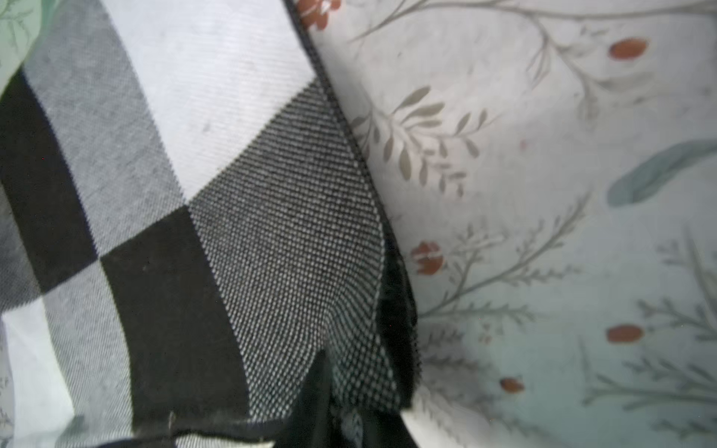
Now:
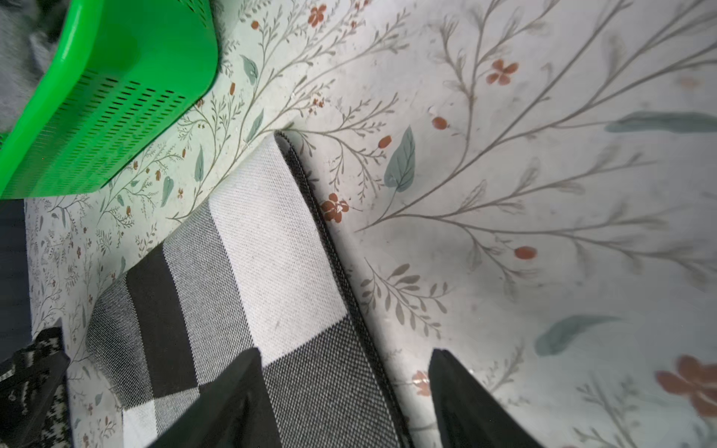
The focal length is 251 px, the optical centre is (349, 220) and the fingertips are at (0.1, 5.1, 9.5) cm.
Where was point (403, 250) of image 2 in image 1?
[423, 65]
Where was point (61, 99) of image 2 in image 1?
out of view
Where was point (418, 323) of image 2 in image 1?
[431, 175]
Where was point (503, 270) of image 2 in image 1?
[584, 81]
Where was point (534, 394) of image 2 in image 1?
[590, 259]
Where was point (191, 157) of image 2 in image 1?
out of view
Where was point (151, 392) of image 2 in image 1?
[37, 288]
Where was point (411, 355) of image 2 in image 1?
[415, 222]
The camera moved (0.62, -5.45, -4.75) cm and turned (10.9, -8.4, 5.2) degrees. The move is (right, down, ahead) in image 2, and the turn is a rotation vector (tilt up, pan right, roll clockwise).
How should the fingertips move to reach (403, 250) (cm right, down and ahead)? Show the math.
Match in image 1: (423, 65)
Lens distortion: small
Corrected for the turn = (423, 65) rotated by (-10.9, 8.4, -5.2) degrees = (444, 112)
Disparity in y = 112 - 250 = -138 px
Pixels from centre = 112 - 220 = -108 px
Depth = (focal length * move down - pixels from centre * move ahead) / disparity = (251 * (-5.45) - (-108) * (-4.75)) / (-138) = (-1367.95 - 513) / (-138) = -1880.95 / (-138) = 13.6 cm
Right of the camera = (x - centre x) * depth / focal length = (403 - 349) * 13.6 / 251 = 2.9 cm
Down from the camera = (y - centre y) * depth / focal length = (250 - 220) * 13.6 / 251 = 1.6 cm
Offset = (right, down, depth) - fingertips = (2.9, 1.6, 13.6) - (0.1, 5.1, 9.5) = (2.8, -3.5, 4.1) cm
If I closed now, would that point be between the fingertips? no
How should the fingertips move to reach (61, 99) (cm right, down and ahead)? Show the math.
Match in image 1: out of view, so can't triangulate
Depth by eye ~ 15.9 cm
Right of the camera ~ -18.3 cm
Down from the camera ~ -7.2 cm
Offset = (right, down, depth) - fingertips = (-18.3, -7.2, 15.9) - (0.1, 5.1, 9.5) = (-18.4, -12.3, 6.4) cm
If I closed now, would that point be between the fingertips? no
